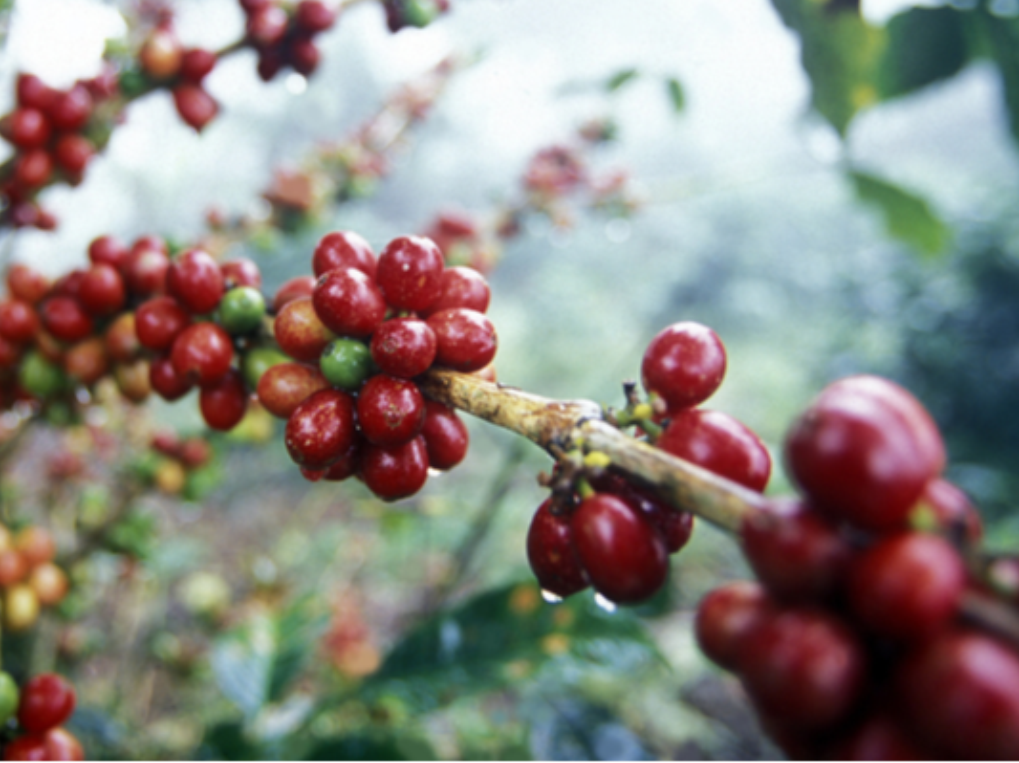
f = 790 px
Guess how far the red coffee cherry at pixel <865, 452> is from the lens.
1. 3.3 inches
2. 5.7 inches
1. 3.3 inches
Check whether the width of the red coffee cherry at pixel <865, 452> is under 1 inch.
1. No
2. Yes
2. Yes
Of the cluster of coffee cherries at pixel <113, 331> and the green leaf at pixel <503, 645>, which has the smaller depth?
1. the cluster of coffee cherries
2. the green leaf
1. the cluster of coffee cherries
